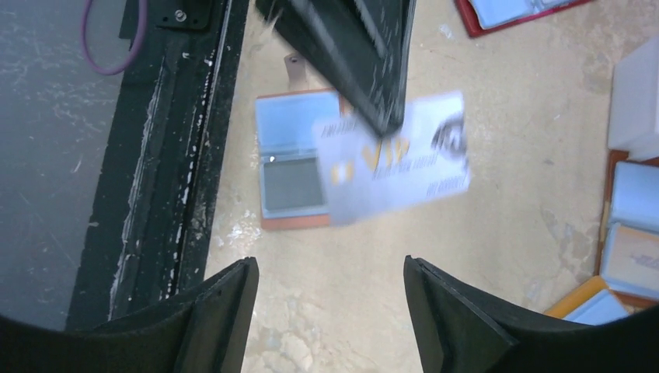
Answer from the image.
is it lined up with the thin card located at (388, 175) within 5 cm or not
1: Yes
2: No
1: Yes
how far is the thin card located at (388, 175) in front of gripper along the direction its pointing
1: 4.8 cm
2: 20.5 cm
3: 42.6 cm
4: 9.9 cm
1: 4.8 cm
